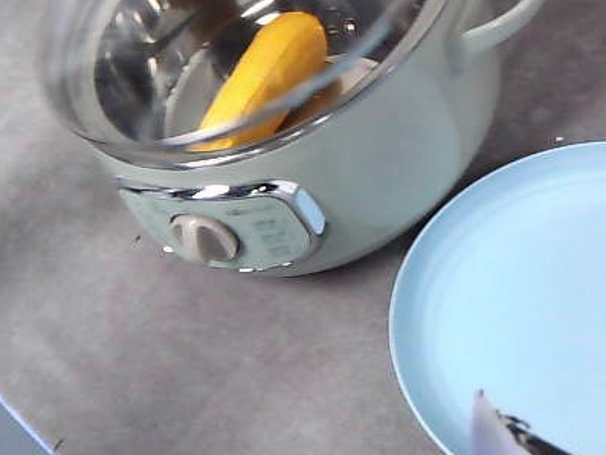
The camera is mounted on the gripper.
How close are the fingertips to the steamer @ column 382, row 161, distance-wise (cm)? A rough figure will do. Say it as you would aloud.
Twenty-four centimetres.
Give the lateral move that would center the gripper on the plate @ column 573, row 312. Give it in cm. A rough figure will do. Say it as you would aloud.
Right: seventeen centimetres.
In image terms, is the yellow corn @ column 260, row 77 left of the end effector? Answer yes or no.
No.
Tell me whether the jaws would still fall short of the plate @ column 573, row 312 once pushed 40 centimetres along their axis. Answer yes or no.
No.
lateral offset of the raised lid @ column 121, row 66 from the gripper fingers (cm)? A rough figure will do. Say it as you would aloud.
Left: seven centimetres.
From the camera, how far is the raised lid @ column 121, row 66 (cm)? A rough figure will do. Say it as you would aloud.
Forty-three centimetres.
